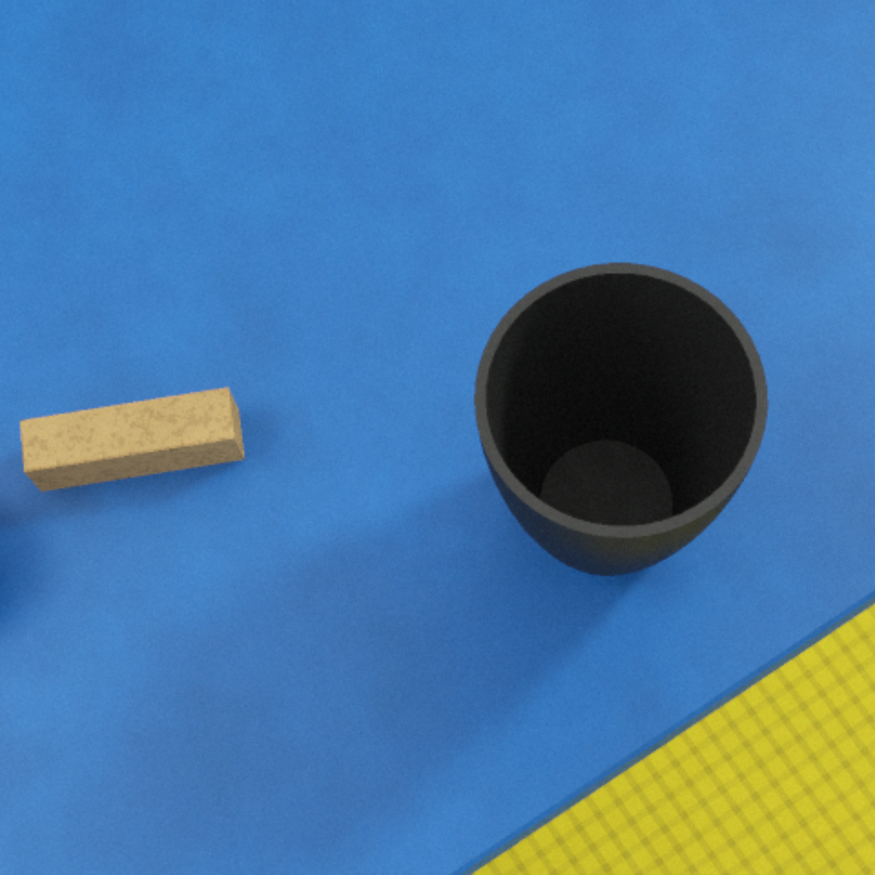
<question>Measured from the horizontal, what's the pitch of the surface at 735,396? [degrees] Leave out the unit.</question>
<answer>85</answer>
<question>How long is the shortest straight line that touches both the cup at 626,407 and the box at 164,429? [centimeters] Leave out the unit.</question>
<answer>11.1</answer>
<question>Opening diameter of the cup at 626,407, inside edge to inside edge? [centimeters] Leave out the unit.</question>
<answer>9.1</answer>
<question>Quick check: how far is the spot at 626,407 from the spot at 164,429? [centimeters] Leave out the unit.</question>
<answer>18.4</answer>
